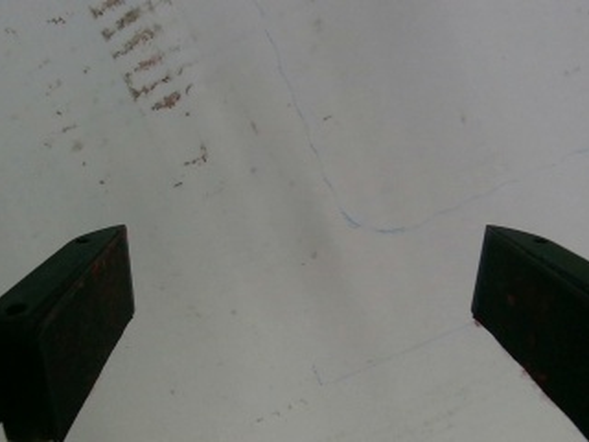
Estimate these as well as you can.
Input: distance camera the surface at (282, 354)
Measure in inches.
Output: ~10.5 in
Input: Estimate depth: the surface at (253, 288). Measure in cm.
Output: ~25.5 cm
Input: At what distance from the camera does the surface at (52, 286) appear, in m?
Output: ~0.065 m
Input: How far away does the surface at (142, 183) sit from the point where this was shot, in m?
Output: ~0.234 m
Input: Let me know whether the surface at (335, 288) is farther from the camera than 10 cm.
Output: yes
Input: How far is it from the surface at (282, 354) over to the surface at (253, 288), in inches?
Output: ~2.0 in
